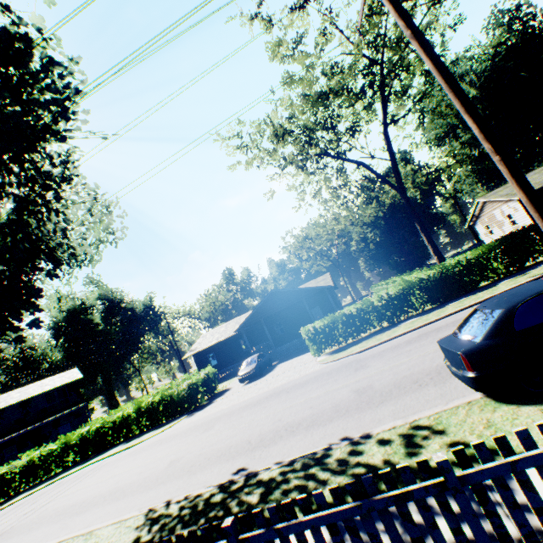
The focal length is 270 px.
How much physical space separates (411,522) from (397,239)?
189 ft

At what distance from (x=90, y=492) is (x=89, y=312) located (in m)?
74.7

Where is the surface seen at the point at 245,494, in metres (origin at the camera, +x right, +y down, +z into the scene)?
(-0.57, 4.91, 5.98)

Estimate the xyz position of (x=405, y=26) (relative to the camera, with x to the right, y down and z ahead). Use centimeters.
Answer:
(272, -498, 552)

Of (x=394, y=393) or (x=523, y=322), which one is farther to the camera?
(x=394, y=393)

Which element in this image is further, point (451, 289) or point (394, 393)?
point (451, 289)

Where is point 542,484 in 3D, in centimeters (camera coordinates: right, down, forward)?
(324, 255, 325)

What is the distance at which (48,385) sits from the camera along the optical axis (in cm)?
3569

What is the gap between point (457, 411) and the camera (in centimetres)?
541

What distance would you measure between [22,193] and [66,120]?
3.24 metres

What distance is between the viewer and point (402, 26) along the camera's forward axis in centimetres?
557

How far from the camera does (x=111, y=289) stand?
79562mm

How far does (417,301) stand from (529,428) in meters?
14.1

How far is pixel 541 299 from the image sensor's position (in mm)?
5133

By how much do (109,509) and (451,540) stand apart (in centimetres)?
1079

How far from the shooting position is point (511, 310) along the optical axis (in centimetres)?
526

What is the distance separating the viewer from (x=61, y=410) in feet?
111

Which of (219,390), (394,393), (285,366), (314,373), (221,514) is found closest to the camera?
(221,514)

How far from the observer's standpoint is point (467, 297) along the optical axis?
15125 mm

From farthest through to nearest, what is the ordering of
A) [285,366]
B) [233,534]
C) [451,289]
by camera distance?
[285,366] → [451,289] → [233,534]

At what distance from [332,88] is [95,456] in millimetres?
31579

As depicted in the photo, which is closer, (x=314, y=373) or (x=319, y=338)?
(x=314, y=373)

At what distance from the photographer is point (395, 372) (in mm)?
9336
